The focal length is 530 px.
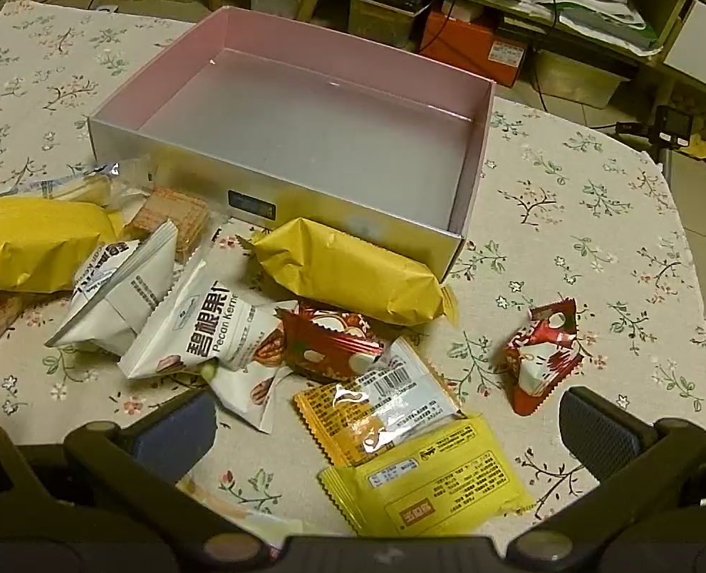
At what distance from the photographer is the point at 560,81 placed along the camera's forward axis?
1.069 meters

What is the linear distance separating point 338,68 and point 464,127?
0.121 meters

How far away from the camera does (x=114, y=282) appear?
218 mm

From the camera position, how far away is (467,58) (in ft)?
3.507

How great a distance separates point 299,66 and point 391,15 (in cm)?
74.9

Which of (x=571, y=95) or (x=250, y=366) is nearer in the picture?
(x=250, y=366)

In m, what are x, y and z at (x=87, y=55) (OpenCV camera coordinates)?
(-0.258, -0.219, 0.429)

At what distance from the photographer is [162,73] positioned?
1.208ft

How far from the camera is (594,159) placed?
44.4 centimetres

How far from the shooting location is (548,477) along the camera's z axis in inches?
10.11

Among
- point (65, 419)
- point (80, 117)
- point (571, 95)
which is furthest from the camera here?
point (571, 95)

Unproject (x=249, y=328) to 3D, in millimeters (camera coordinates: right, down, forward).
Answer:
(-47, 19, 238)

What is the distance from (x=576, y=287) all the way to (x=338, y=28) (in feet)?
3.334

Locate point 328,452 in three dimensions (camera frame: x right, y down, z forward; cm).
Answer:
(-1.3, 8.0, 24.7)

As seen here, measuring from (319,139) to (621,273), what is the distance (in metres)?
0.249

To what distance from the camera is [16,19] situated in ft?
1.513

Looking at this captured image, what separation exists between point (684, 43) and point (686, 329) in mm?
868

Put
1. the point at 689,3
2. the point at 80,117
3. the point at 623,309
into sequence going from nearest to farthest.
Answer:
the point at 623,309
the point at 80,117
the point at 689,3

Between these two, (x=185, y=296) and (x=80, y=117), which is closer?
(x=185, y=296)

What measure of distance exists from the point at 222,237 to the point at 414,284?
128 millimetres

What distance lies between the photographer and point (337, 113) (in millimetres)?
414

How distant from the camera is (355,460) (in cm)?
24.6
